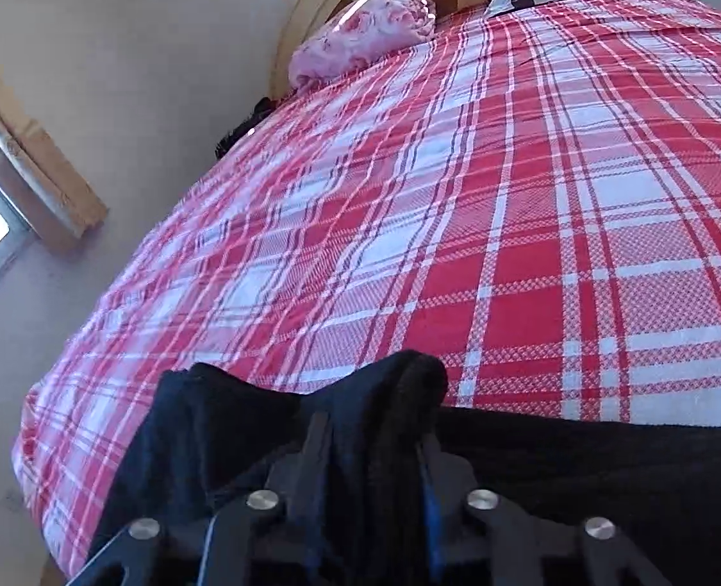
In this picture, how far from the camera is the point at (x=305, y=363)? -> around 22.9 cm
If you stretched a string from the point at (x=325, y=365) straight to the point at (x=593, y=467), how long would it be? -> around 14.9 cm
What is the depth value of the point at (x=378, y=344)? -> around 19.9 cm
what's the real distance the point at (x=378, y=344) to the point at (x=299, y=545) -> around 13.8 cm
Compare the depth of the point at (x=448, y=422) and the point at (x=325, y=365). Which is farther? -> the point at (x=325, y=365)
